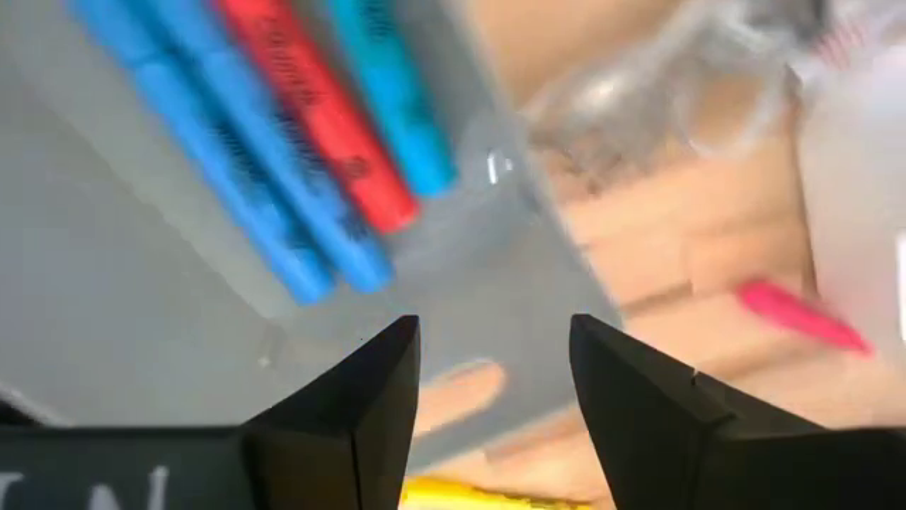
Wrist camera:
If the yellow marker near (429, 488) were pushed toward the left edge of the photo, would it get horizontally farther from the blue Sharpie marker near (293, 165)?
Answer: no
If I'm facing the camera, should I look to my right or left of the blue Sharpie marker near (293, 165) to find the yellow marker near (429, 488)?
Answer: left
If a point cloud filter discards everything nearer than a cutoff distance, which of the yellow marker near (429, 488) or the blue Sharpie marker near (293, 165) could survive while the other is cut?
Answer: the yellow marker
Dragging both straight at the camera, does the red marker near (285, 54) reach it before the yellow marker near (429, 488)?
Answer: yes
